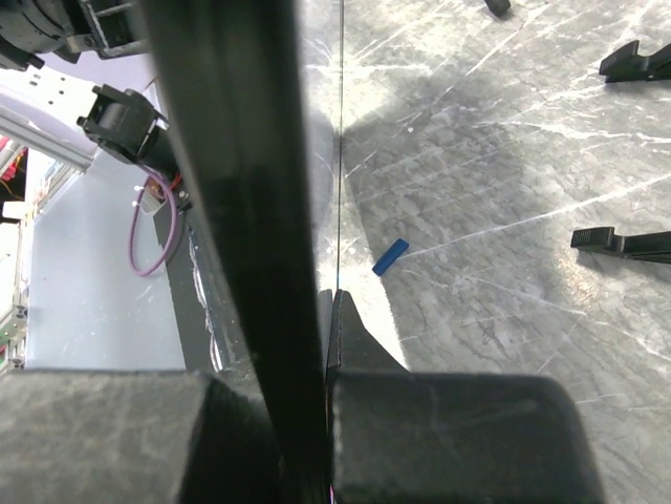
Question: Looking at this photo, what's the depth of pixel [643, 148]? [cm]
Answer: 30.8 centimeters

Question: pixel [454, 45] vs pixel [428, 282], which is further away
Answer: pixel [454, 45]

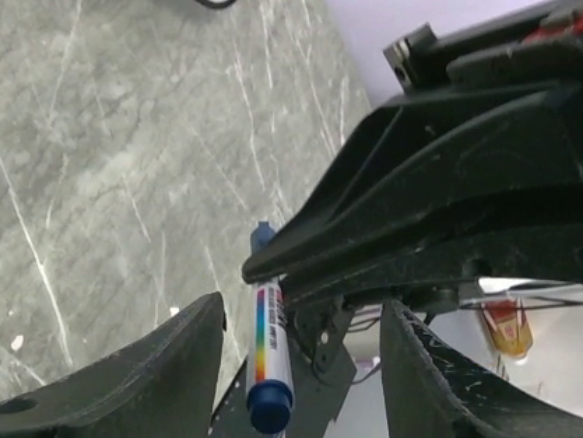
Question: Looking at this photo, what's the depth of pixel [49, 242]? [cm]
Answer: 30.6 centimeters

Question: pixel [10, 410] vs pixel [151, 265], which is further away
Answer: pixel [151, 265]

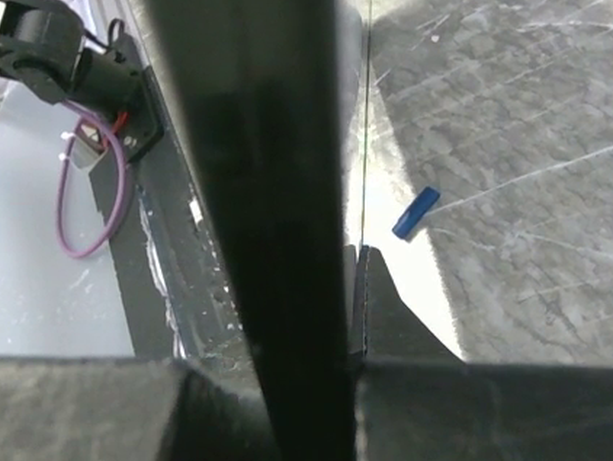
Question: Looking at this photo, what's the depth of pixel [535, 42]? [cm]
Answer: 37.0 centimeters

Question: pixel [305, 210] vs pixel [79, 265], which is further away
Answer: pixel [79, 265]

